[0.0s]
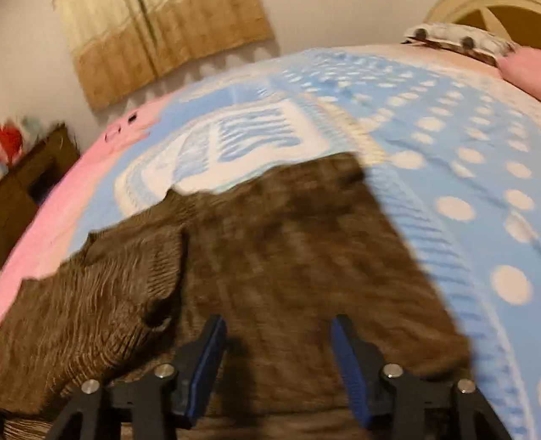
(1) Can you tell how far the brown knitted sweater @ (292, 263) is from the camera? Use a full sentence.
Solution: In this image, the depth of the brown knitted sweater @ (292, 263) is roughly 142 mm.
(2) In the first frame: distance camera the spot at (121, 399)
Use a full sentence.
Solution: The spot at (121, 399) has a depth from the camera of 56 mm.
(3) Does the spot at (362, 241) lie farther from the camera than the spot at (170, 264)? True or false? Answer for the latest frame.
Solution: False.
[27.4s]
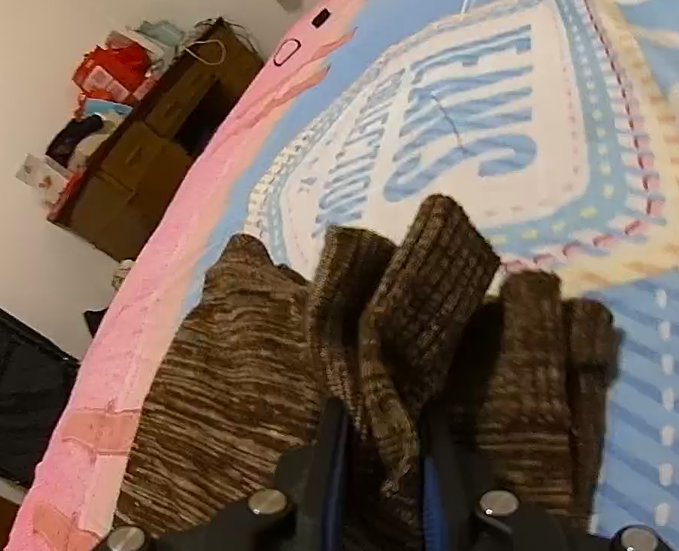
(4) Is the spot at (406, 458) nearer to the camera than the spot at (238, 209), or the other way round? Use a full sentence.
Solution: In this photo, of the spot at (238, 209) and the spot at (406, 458), the one closer to the camera is the spot at (406, 458).
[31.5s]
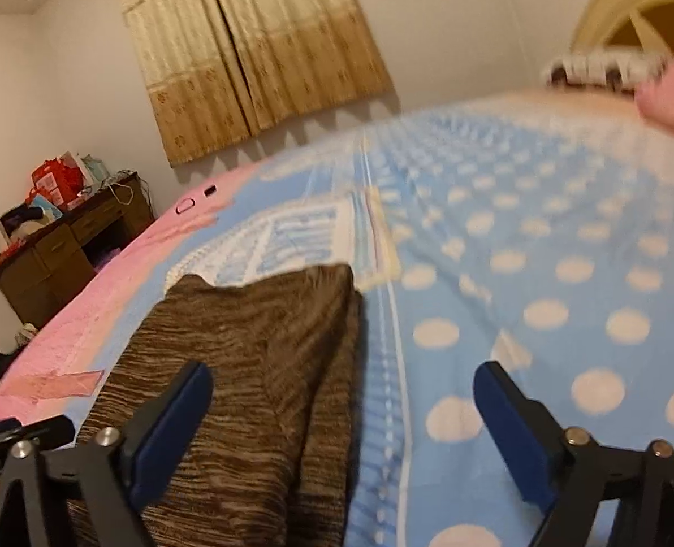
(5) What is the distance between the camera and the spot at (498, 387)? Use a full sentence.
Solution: In this image, the depth of the spot at (498, 387) is roughly 87 mm.
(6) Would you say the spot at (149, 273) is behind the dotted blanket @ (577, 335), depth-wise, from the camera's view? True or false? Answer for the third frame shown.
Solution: True.
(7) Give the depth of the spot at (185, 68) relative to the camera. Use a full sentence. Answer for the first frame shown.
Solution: The spot at (185, 68) lies at roughly 1622 mm from the camera.
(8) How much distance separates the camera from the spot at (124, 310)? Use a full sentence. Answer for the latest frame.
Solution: Seen from the camera, the spot at (124, 310) lies at a depth of 434 mm.
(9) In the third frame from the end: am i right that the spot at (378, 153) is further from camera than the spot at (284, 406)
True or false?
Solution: True.
